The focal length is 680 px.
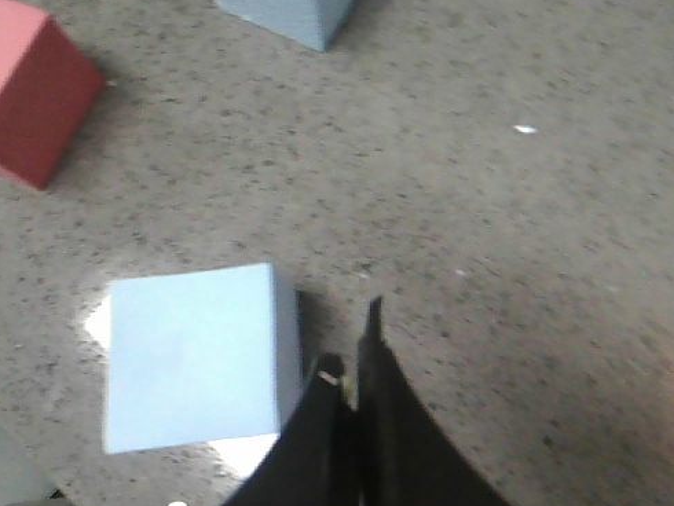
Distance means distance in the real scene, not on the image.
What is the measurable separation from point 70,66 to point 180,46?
0.055m

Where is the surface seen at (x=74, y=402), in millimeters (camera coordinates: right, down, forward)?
(-111, 63, 293)

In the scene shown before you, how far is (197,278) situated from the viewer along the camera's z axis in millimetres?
237

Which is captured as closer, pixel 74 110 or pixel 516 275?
pixel 516 275

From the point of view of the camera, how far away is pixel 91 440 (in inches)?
11.40

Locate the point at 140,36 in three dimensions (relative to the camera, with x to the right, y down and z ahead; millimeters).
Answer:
(-96, -106, 330)

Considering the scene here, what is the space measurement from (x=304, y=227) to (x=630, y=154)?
14.8 cm

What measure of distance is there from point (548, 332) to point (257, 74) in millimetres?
176

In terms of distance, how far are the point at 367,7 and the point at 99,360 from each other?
0.672 feet

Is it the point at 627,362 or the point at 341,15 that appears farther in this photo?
the point at 341,15

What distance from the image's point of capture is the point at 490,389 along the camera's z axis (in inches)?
11.05

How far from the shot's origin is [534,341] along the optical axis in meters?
0.284

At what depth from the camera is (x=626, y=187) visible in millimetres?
295

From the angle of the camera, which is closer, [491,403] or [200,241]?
[491,403]

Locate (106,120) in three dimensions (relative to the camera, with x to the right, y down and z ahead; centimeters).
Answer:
(-10.9, -6.3, 32.1)

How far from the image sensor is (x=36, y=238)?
12.21 inches

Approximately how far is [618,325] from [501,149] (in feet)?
0.295

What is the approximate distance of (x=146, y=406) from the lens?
0.229 m

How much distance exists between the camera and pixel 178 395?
229 millimetres

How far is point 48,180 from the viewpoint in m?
0.316

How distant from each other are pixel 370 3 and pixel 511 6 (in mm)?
67
